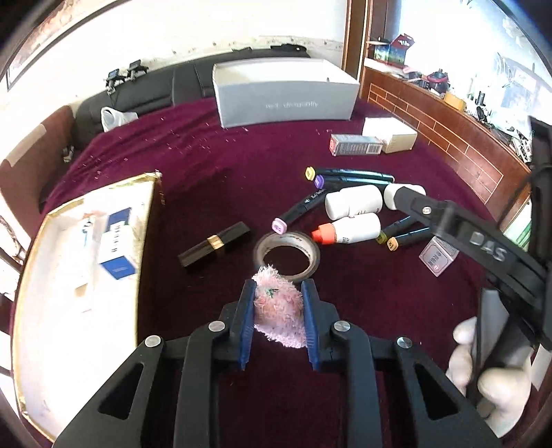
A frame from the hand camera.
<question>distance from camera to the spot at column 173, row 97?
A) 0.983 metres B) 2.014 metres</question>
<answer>A</answer>
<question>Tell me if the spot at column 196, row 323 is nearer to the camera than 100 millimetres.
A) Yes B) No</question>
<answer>B</answer>
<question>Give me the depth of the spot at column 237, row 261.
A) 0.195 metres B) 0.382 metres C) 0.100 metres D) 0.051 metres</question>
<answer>A</answer>
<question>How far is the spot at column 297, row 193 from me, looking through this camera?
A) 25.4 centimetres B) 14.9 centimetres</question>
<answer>A</answer>
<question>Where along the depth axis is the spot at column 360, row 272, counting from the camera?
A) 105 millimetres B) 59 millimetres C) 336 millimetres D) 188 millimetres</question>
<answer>D</answer>
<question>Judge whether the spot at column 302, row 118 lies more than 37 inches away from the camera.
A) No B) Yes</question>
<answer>A</answer>
